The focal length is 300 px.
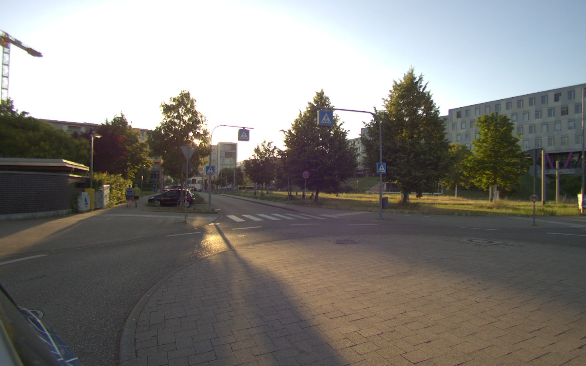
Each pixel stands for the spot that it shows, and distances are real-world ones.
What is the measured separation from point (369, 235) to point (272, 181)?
3883cm

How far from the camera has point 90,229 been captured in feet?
38.6

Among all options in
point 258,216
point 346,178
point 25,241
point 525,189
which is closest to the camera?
point 25,241

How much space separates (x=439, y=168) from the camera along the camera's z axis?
21740 mm

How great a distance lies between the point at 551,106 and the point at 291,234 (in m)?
98.1

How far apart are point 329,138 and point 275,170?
14391mm

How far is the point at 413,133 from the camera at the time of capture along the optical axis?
22869 mm

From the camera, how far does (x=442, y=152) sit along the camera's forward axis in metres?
24.8

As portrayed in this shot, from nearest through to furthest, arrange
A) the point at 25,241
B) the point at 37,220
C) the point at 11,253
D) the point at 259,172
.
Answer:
1. the point at 11,253
2. the point at 25,241
3. the point at 37,220
4. the point at 259,172

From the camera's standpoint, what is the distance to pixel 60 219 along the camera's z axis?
14.2 meters

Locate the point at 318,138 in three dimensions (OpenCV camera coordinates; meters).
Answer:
(2.79, -3.99, 28.48)

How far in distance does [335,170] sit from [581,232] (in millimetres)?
18604

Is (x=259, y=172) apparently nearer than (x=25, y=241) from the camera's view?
No

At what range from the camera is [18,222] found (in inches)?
497

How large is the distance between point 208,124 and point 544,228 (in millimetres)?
20349

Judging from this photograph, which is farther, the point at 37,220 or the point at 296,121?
the point at 296,121

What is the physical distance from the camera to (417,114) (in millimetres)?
24187

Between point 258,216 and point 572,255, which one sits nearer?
point 572,255

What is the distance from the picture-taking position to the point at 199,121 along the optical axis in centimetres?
2027

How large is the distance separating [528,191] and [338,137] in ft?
179

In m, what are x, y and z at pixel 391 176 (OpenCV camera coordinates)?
(9.26, -0.51, 27.28)

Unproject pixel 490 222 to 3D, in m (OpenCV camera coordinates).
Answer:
(10.58, 2.07, 15.91)

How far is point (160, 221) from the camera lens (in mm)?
15311
